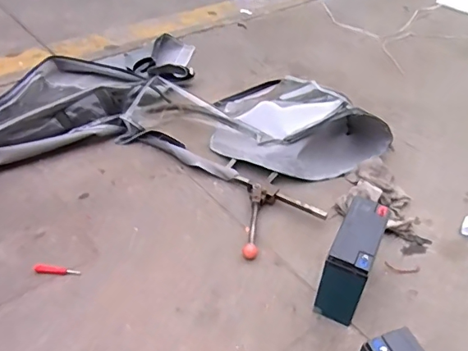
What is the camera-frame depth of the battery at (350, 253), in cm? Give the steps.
Opposite edges: (373, 200), (329, 318)
True size across the line of sight ≈ 24.2 cm
Size in pixels = √((373 - 329)² + (318 - 200)²) = 126 px
Focal length ≈ 470 px
Depth = focal length · true size / size in pixels = 470 · 24.2 / 126 = 90.3 cm
